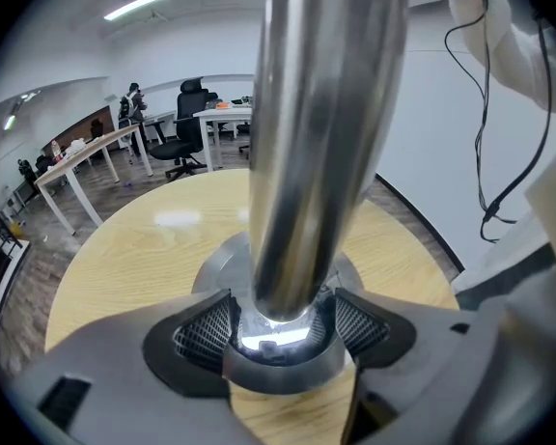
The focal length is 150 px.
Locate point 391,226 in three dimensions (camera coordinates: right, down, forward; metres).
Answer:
(0.245, 0.010, 0.266)

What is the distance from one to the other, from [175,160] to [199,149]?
0.328m

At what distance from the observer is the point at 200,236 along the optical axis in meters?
0.213

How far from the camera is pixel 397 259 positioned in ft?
0.699

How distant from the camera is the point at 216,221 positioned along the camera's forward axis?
0.237m

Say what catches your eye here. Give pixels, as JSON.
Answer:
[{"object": "lamp post", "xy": [320, 142]}]

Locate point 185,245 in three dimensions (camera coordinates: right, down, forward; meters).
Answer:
(-0.137, 0.035, 0.198)

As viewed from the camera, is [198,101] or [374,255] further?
[198,101]

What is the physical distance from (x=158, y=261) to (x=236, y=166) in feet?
6.864

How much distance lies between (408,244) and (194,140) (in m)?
1.913

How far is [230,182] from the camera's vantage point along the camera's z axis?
1.032 feet

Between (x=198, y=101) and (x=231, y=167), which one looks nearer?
(x=198, y=101)

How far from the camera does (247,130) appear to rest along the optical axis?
1.992m

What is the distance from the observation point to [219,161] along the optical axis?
1.961m

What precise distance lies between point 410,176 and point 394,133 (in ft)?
2.652

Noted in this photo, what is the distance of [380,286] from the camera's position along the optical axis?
0.592 feet

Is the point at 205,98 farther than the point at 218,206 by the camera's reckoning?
Yes

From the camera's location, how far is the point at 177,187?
0.920 feet
